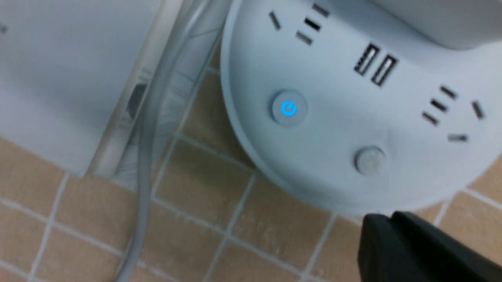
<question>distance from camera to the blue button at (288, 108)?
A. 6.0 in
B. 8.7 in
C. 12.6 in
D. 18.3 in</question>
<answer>A</answer>
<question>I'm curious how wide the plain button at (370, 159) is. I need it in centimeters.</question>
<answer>1.3 cm</answer>
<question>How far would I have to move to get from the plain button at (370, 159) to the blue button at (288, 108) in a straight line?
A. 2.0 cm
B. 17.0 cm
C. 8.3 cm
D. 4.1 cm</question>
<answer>D</answer>
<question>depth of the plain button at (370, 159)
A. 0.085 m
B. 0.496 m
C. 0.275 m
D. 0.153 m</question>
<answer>D</answer>
